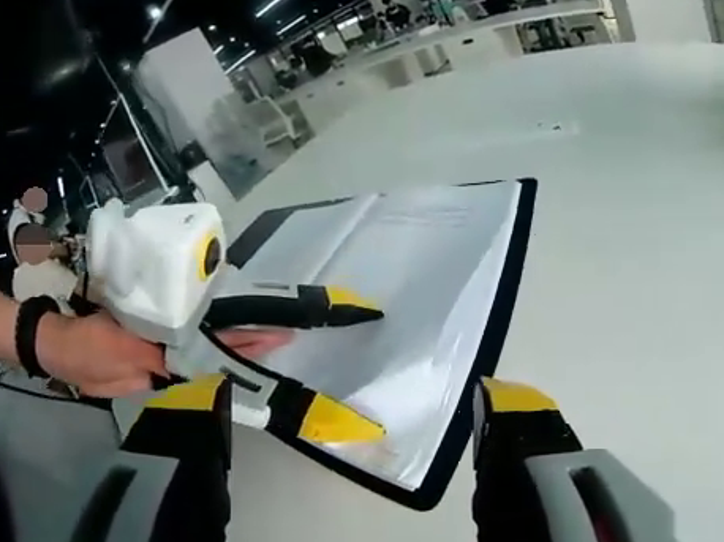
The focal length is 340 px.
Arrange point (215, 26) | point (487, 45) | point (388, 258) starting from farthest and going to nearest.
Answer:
1. point (215, 26)
2. point (487, 45)
3. point (388, 258)

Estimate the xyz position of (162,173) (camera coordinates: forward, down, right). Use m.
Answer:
(0.576, -0.195, -0.410)

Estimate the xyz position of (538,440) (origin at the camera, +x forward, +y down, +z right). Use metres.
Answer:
(0.073, 0.046, 0.047)

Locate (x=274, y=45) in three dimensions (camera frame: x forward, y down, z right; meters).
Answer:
(4.205, -3.504, -1.342)

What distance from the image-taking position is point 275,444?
0.220 meters

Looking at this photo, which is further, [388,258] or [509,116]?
[509,116]

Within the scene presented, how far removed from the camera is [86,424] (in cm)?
29.2

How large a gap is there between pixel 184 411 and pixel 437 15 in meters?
5.988

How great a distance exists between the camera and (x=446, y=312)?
0.237 metres

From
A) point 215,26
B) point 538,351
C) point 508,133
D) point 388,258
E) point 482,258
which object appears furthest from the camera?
point 215,26

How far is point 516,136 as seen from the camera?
0.404m

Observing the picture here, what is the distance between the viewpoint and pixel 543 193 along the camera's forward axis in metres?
0.294

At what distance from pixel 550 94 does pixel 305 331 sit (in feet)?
1.830

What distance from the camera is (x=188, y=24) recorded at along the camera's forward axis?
3.422m

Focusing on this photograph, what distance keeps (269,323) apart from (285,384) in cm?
7.2

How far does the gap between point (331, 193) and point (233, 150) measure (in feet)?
13.156

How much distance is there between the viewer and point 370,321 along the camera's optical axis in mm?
264

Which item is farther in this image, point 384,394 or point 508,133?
point 508,133

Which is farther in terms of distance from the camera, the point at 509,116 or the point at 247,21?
the point at 247,21

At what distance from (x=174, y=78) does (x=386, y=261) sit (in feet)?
15.455

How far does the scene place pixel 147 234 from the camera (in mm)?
139

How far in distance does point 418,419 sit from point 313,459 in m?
0.078

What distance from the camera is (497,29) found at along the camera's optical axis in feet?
5.466
